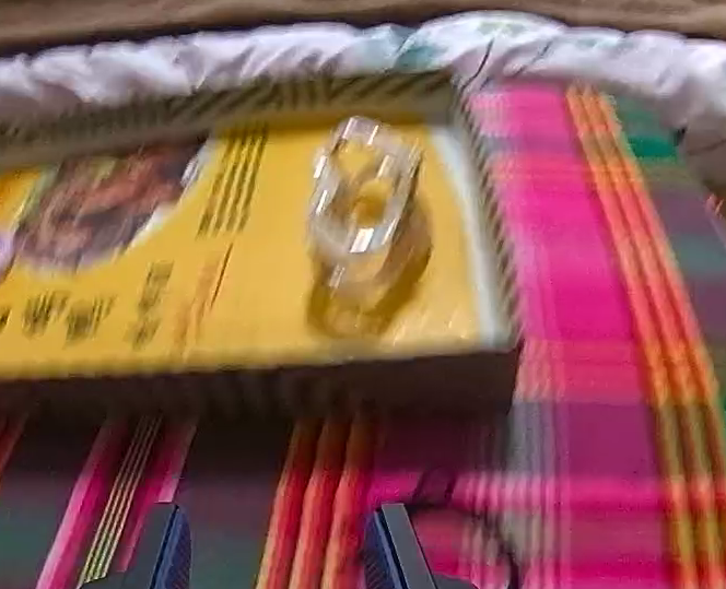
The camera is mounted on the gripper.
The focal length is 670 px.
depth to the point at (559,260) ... 29.7 centimetres.
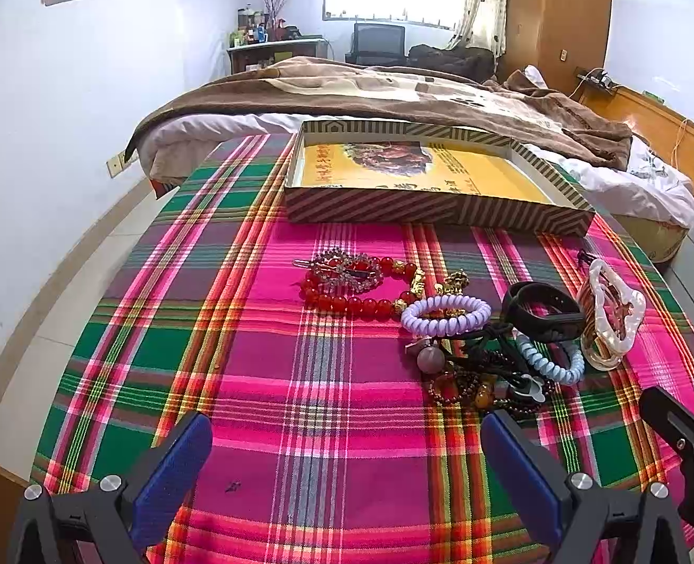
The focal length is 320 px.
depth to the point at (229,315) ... 20.1 centimetres.
